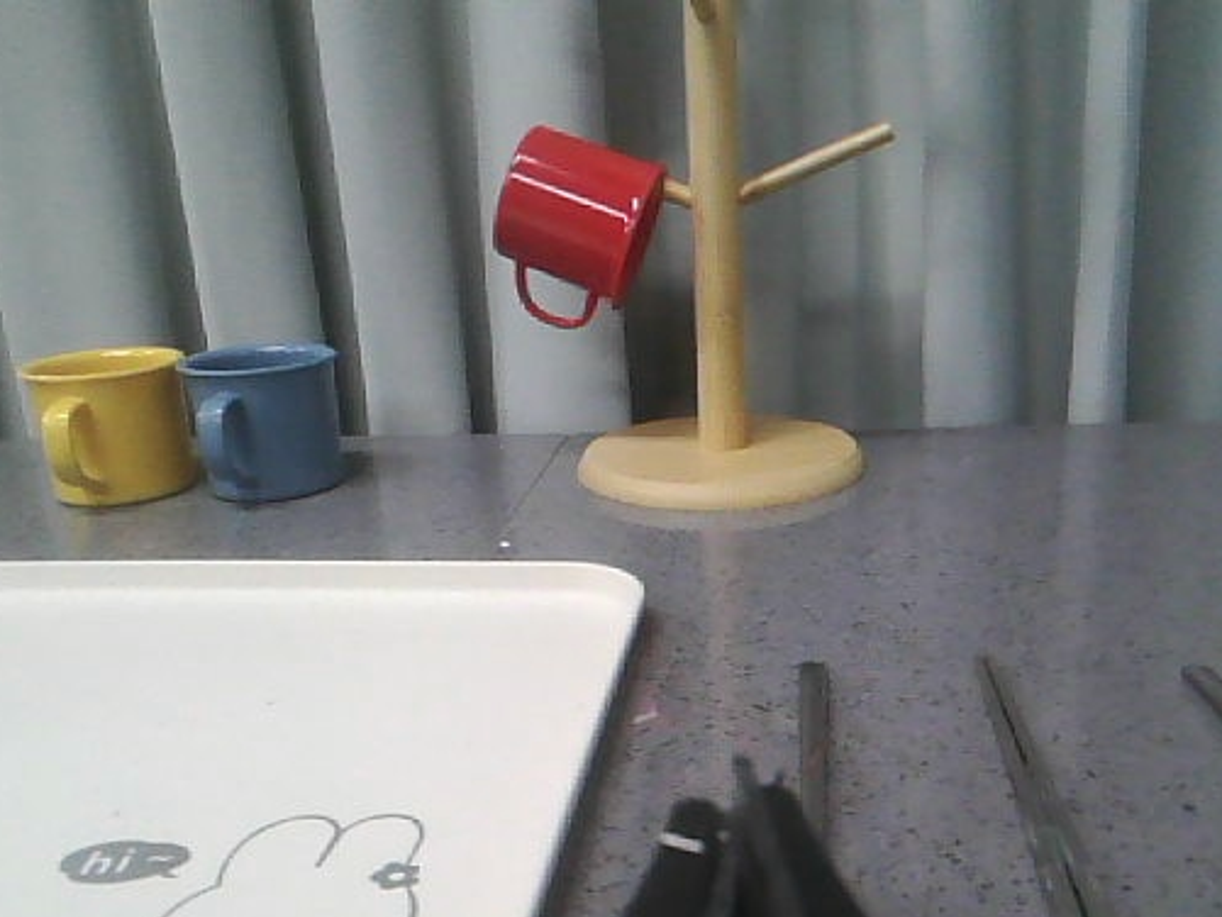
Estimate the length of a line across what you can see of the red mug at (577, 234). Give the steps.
Physical span ~ 7.2 cm
Opposite edges: (498, 207), (643, 257)
Span in pixels = sqrt((643 - 498)**2 + (257 - 207)**2) = 153 px
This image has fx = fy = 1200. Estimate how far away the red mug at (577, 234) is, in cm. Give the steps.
Depth = focal length * physical span / span in pixels = 1200 * 7.2 / 153 = 56.5 cm
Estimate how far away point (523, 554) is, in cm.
51.8
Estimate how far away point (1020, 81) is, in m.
0.646
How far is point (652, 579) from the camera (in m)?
0.488
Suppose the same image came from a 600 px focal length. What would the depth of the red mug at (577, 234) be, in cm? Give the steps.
Depth = focal length * physical span / span in pixels = 600 * 7.2 / 153 = 28.2 cm
